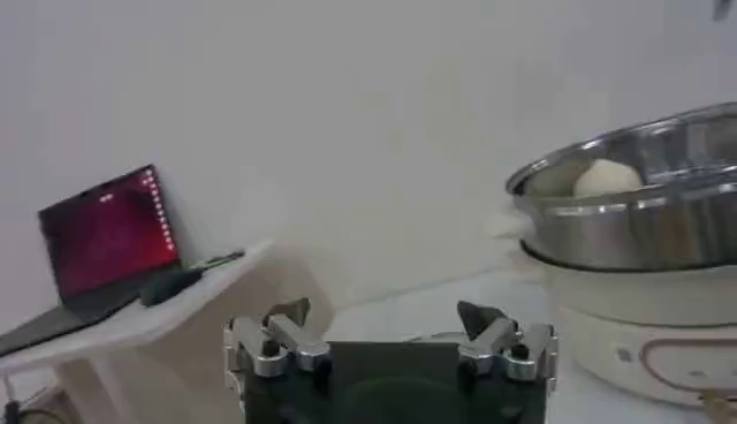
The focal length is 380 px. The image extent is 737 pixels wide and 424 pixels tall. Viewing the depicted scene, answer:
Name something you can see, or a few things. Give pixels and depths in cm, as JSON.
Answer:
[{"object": "steamer", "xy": [645, 218], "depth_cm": 29.3}, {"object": "laptop", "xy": [105, 237], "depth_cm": 90.1}]

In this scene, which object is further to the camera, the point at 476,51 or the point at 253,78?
the point at 253,78

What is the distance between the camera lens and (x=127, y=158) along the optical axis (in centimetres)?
88.2

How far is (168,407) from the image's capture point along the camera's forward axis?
41.42 inches

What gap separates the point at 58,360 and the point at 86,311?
7.17 inches

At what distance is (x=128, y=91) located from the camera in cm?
84.1

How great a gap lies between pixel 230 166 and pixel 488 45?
0.573m

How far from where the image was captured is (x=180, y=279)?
0.656 meters

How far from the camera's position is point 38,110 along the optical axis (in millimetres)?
901

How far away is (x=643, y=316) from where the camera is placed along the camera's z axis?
0.330 metres

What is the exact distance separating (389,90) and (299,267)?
43.0 centimetres

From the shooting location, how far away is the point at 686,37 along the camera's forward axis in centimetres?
58.7

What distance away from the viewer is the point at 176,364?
3.307ft

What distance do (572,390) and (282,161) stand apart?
0.638 metres

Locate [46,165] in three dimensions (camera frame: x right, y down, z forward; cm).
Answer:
(-79.3, -11.7, 93.6)

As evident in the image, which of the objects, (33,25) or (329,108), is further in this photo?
(33,25)

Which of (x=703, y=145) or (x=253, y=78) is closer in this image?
(x=703, y=145)

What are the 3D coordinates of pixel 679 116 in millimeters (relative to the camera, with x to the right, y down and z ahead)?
(393, -119, 471)
